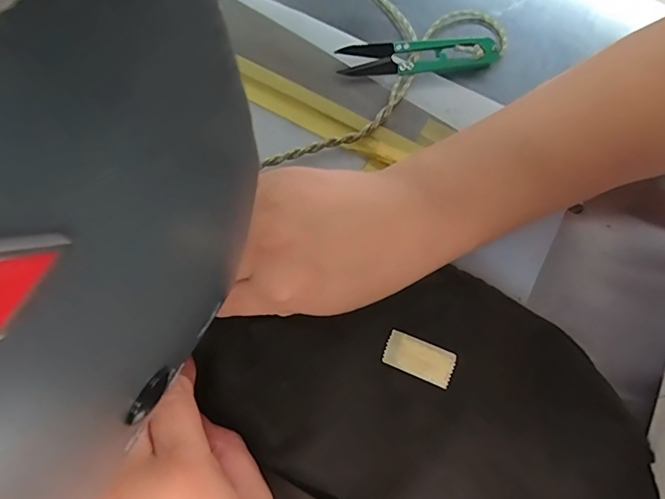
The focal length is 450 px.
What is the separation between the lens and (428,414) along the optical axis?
22.4 centimetres

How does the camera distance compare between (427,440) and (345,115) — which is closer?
(427,440)

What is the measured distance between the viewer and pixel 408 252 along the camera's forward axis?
21.1 centimetres

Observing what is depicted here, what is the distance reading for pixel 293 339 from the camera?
234 millimetres

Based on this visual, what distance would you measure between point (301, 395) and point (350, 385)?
2.5 centimetres

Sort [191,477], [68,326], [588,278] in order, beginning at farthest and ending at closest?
1. [588,278]
2. [68,326]
3. [191,477]

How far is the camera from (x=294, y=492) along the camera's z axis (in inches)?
8.39

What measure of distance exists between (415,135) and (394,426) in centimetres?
17.3

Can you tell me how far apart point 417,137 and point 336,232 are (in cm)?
11.8

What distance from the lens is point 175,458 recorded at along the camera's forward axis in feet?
0.547

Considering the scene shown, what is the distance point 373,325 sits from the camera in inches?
9.48

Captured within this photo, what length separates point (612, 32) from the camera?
331 mm

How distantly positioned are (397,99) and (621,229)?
179 mm

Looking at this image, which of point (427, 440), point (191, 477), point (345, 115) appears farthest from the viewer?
point (345, 115)

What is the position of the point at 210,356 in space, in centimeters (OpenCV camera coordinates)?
(-6.3, 5.5, 23.3)

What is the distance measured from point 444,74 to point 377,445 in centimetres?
23.4

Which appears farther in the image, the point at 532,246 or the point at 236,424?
the point at 532,246

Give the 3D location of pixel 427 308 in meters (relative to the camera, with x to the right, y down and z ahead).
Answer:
(0.051, 0.031, 0.241)

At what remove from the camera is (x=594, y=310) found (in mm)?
351

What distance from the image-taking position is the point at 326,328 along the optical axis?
23.6 centimetres

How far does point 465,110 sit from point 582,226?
12.5 centimetres

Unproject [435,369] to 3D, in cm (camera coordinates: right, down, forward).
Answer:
(5.3, 6.2, 23.2)

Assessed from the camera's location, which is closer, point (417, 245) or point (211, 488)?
point (211, 488)
